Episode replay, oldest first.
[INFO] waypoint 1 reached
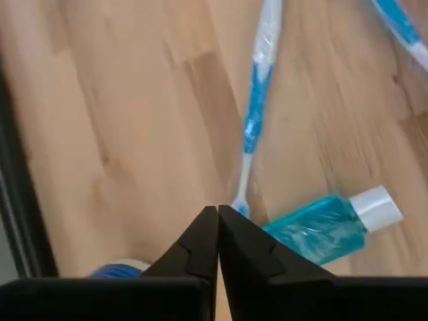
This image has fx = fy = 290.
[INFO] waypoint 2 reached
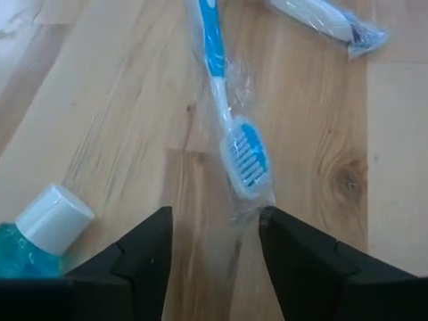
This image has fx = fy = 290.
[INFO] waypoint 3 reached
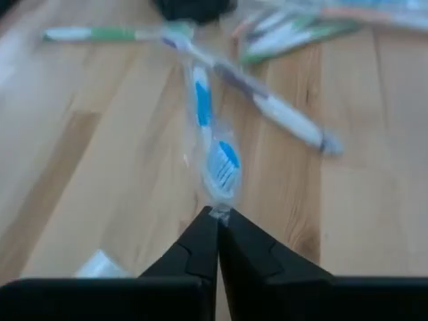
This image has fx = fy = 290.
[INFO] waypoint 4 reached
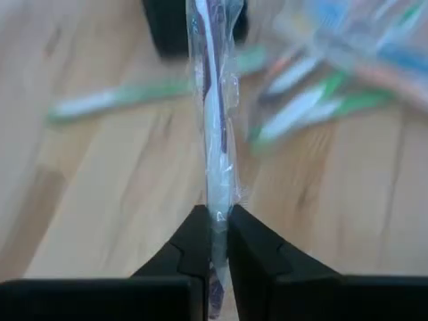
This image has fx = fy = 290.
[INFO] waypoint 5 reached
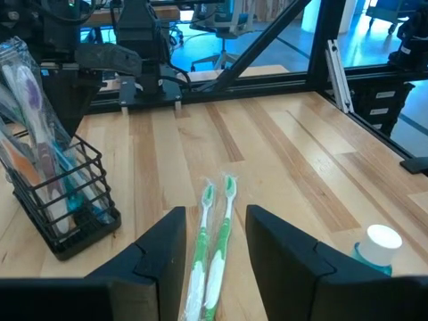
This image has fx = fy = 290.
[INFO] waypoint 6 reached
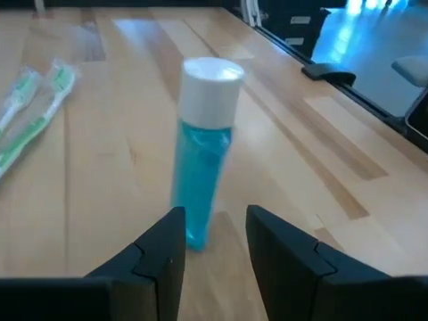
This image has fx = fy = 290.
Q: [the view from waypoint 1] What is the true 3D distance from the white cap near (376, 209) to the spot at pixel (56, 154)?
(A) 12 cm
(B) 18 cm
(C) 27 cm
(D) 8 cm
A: C
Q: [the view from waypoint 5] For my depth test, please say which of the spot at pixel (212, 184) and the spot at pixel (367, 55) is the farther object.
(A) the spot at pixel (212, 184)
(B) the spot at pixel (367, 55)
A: B
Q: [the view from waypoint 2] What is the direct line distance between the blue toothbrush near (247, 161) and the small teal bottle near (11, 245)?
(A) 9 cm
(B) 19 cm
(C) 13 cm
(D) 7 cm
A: A
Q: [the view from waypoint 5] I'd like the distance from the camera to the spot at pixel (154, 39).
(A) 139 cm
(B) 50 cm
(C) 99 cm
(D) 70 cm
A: B
